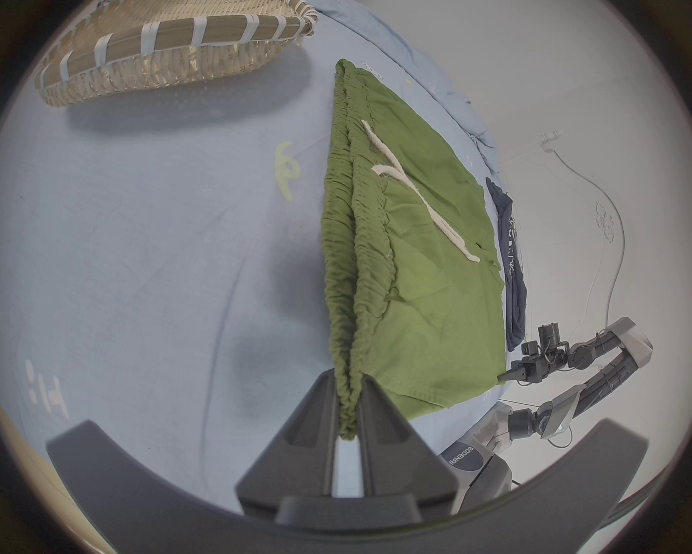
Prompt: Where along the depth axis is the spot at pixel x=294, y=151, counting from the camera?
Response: Roughly 12.7 cm.

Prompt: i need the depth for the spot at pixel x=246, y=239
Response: Its depth is about 10.2 cm.

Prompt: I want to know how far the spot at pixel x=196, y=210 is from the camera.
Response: Around 8.6 cm.

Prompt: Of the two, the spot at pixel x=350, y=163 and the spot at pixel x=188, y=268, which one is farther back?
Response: Probably the spot at pixel x=350, y=163.

